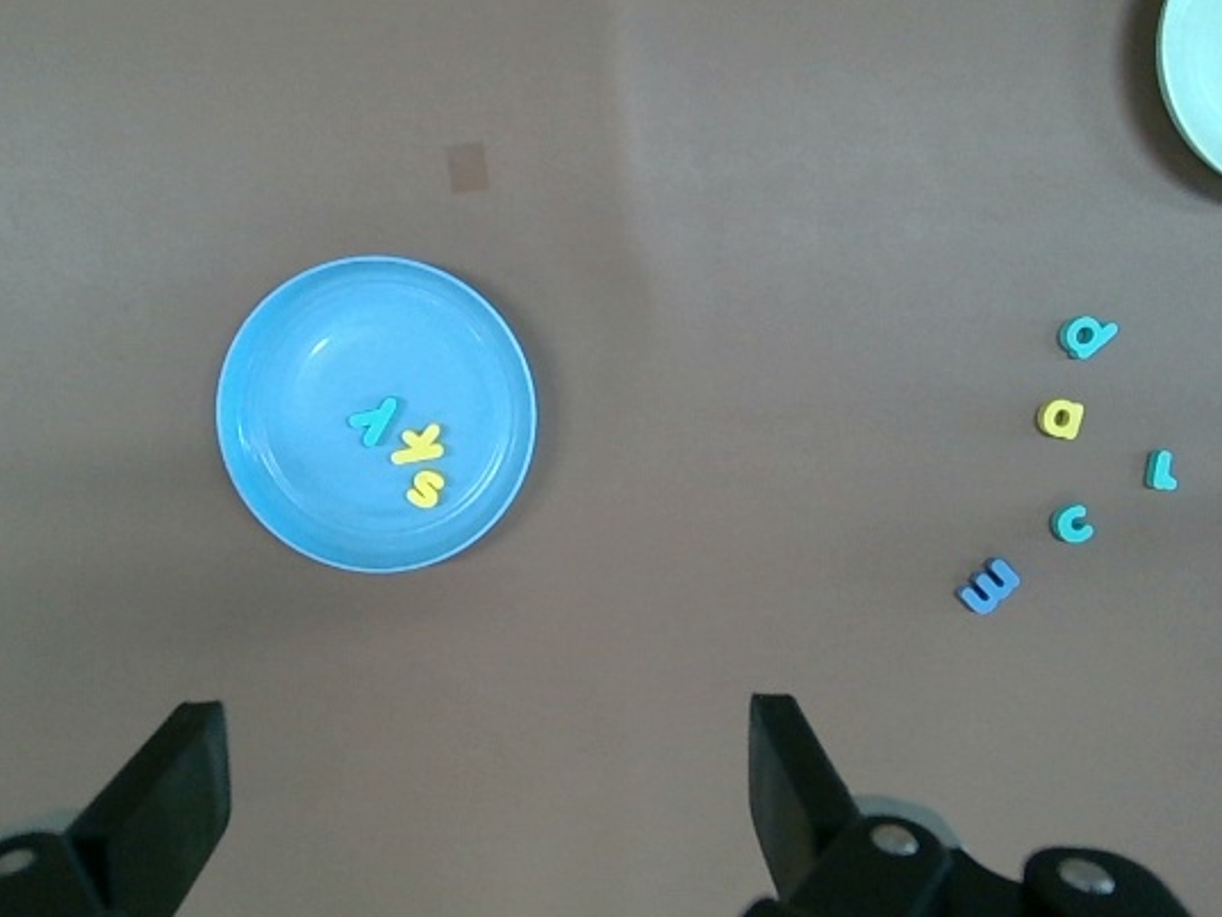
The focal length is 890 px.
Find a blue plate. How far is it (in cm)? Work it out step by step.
Position in the image: (372, 353)
Opposite edges: (217, 415), (535, 415)
Span in pixels = 535 − 217 = 318 px
True span ≈ 19.7 cm
Distance = focal length × true span / span in pixels = 890 × 19.7 / 318 = 55.1 cm
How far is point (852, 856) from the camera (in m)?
0.10
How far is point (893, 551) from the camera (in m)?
0.59
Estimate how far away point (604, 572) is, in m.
0.58
